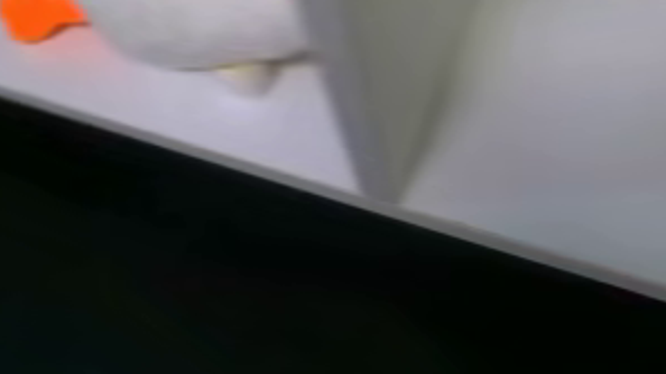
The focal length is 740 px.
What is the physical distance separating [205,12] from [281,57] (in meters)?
0.033

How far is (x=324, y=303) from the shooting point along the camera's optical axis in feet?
1.101

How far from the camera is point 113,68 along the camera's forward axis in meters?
0.297

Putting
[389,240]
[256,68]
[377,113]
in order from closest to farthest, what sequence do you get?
[377,113], [256,68], [389,240]

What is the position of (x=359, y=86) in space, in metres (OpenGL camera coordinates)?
(0.006, 0.025, -0.182)

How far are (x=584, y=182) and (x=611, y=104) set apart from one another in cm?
3.1

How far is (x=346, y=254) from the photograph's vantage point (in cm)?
34.3

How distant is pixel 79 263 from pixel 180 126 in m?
0.125

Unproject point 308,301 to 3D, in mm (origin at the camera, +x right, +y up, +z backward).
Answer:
(-12, -51, -336)

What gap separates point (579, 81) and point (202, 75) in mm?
138

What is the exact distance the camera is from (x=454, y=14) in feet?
0.844

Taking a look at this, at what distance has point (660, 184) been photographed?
24.2 centimetres

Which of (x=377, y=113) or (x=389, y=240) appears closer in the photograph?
(x=377, y=113)

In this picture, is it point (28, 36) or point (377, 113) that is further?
point (28, 36)

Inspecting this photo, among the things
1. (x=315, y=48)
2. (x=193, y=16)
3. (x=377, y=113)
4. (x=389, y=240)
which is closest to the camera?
(x=315, y=48)

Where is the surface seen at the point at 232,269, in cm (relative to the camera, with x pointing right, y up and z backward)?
(-4.8, -3.9, -34.9)

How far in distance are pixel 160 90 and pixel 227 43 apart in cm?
5.5

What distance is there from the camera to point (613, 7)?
0.893 feet

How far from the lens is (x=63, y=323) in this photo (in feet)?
1.150

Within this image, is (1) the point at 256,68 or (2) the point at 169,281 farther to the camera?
(2) the point at 169,281

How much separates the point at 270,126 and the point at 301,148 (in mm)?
16

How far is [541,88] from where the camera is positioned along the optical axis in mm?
262

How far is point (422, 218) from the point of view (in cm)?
25.2
